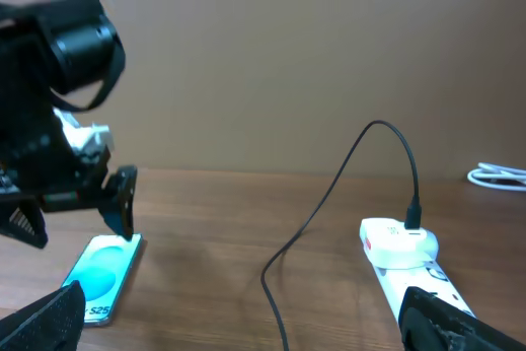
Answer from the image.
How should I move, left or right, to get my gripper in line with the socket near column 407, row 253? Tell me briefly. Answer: Hmm, right.
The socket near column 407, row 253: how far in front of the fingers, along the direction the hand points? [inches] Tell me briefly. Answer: About 8 inches, forward only.
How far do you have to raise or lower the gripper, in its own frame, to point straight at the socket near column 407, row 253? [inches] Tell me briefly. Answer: Move 5 inches down.
